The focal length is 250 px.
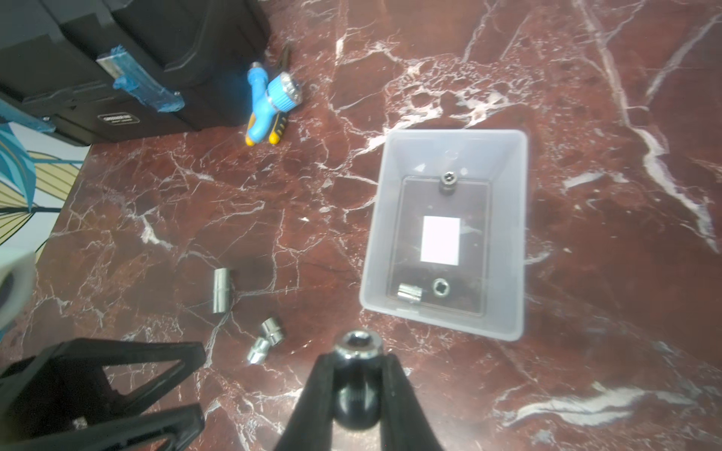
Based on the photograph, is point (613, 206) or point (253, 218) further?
point (253, 218)

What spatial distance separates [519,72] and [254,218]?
354mm

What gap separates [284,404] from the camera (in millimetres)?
257

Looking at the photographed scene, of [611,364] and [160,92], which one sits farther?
[160,92]

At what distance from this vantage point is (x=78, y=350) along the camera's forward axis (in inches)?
6.37

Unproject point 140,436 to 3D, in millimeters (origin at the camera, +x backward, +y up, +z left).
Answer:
(-126, -99, 106)

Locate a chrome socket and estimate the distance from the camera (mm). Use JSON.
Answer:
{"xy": [357, 348], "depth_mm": 84}

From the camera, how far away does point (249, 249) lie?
318 mm

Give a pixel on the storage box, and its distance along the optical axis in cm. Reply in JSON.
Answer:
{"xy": [446, 134], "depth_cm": 21.4}

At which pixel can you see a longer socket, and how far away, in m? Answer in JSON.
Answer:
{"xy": [222, 289], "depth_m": 0.298}

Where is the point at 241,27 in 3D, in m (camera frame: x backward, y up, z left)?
(-0.348, 0.249, 0.155)

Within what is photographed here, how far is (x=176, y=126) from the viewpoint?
38.8 cm

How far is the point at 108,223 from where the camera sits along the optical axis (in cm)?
40.1

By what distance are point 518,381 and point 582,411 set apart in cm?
4.5

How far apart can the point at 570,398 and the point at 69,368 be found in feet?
1.166

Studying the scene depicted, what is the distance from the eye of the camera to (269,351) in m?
0.276

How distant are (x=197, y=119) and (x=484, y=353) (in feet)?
1.464

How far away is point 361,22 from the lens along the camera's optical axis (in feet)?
1.223

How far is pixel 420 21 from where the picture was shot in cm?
34.4
